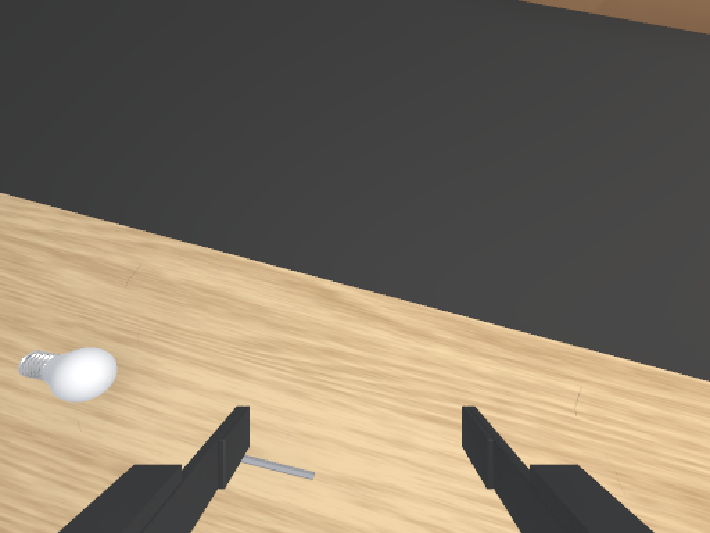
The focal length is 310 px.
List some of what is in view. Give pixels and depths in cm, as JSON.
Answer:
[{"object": "bulb", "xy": [72, 372], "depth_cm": 18.5}]

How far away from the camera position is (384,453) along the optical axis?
0.656 ft

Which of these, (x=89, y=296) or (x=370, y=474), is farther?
(x=89, y=296)

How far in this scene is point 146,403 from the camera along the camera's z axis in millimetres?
210

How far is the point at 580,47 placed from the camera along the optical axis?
0.318 m

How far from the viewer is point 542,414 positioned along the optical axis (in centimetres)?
20.7

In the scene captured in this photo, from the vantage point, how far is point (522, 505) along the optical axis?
0.303 ft

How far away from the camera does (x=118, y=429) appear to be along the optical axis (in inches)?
8.05

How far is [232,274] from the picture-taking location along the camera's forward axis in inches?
9.41

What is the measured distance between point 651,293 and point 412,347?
7.41 inches

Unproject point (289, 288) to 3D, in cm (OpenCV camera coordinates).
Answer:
(-5.0, 1.6, 23.6)

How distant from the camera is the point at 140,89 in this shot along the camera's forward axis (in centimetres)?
30.0

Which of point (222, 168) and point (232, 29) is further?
point (232, 29)

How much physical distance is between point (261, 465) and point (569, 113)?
388 millimetres

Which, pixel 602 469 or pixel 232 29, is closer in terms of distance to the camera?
pixel 602 469

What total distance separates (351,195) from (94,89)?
277mm

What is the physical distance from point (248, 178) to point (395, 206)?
13.0 centimetres

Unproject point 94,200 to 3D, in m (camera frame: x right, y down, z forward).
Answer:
(-0.220, -0.056, 0.261)
